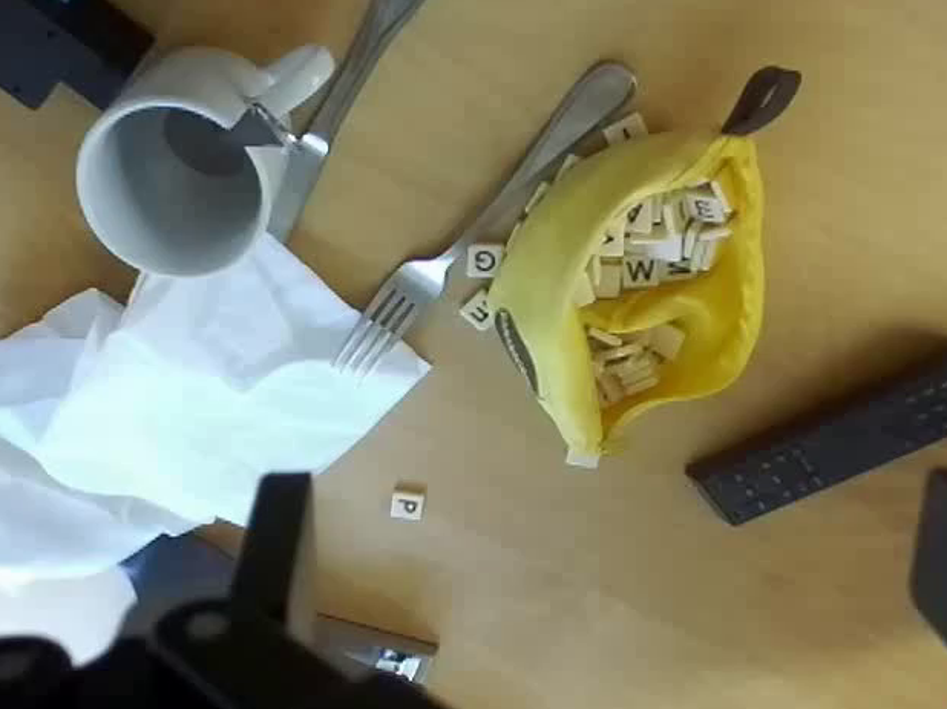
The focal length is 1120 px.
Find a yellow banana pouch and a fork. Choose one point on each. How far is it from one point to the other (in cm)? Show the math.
Yellow banana pouch: pixel (679, 160), depth ≈ 50.6 cm
Fork: pixel (604, 91), depth ≈ 53.7 cm
Offset in the image plane ≈ 4.8 cm
Depth offset = 53.7 − 50.6 = 3.1 cm
Straight-line distance = √(offset in the image plane² + depth offset²) = √(4.8² + 3.1²) = 5.7 cm
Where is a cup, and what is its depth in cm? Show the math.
Location: (175, 175)
Edge pixels: (128, 263), (245, 60)
Apparent size = √((245 − 128)² + (263 − 60)²) = 234 px
Real size ≈ 10.5 cm
Distance = focal length × real size ÷ apparent size = 1120 × 10.5 ÷ 234 = 50.3 cm
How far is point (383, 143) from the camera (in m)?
0.566
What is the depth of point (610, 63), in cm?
53.5
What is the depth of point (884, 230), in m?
0.572
